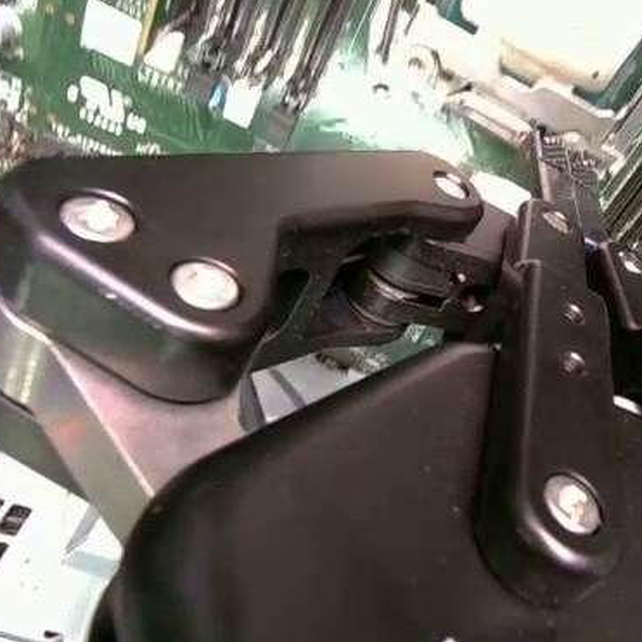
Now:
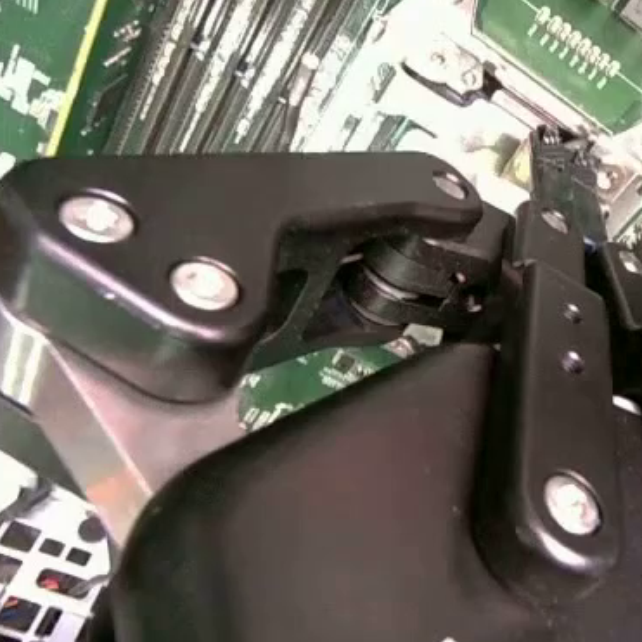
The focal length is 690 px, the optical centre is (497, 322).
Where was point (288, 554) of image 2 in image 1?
on the gripper
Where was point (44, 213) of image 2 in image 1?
on the gripper
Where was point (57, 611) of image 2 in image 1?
hidden
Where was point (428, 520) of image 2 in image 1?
on the gripper
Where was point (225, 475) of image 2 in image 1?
on the gripper
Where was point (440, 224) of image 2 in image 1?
on the gripper
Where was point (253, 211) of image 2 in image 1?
on the gripper
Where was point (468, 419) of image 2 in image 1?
on the gripper
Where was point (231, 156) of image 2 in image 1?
on the gripper
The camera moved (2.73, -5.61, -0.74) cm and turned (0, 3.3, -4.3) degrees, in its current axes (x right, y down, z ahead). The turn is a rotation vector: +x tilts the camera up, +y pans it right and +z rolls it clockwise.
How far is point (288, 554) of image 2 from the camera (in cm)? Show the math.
Same point in image 1: it moves with the camera, so can't triangulate
Depth by eye ~ 5.8 cm
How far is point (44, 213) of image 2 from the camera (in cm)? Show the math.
Same point in image 1: it moves with the camera, so can't triangulate
Depth by eye ~ 6.9 cm
